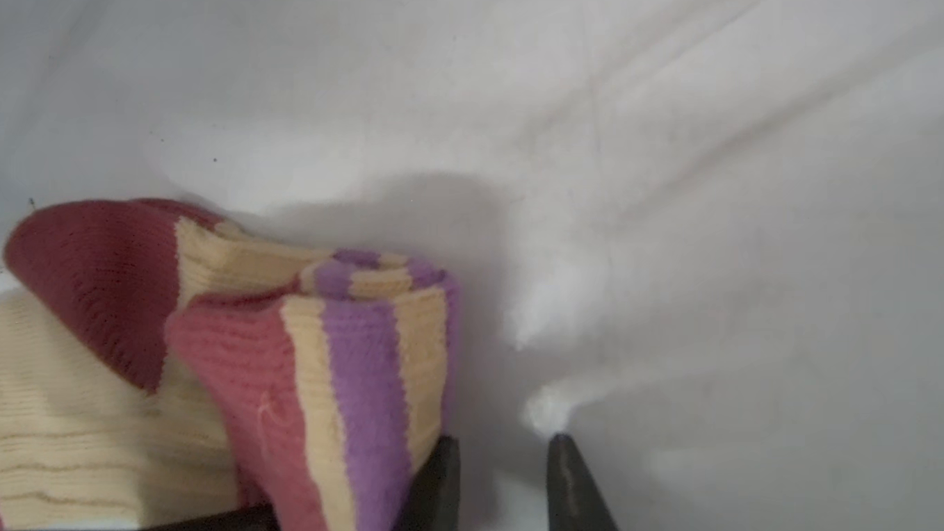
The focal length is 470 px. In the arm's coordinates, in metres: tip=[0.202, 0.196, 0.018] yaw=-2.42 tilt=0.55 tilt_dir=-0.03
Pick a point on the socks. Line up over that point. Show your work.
Socks: at (295, 379)
Going straight down, the gripper lands at: (511, 439)
Error right in the picture: about -0.027 m
Error up in the picture: about 0.022 m
Picture right, in the arm's axes = (cos(yaw), sin(yaw)) = (cos(-2.42), sin(-2.42)) = (-0.751, -0.661)
Picture up, in the arm's axes = (-sin(yaw), cos(yaw)) = (0.661, -0.751)
Move = error right * picture right + error up * picture up = -0.027 * (-0.751, -0.661) + 0.022 * (0.661, -0.751) = (0.035, 0.001) m
Target = tip + move = (0.202, 0.196) + (0.035, 0.001) = (0.237, 0.197) m
Distance to move = sqrt(0.035^2 + 0.001^2) = 0.035 m
Lined up before moving (within 0.02 m)? 0.035 >= 0.02, so no
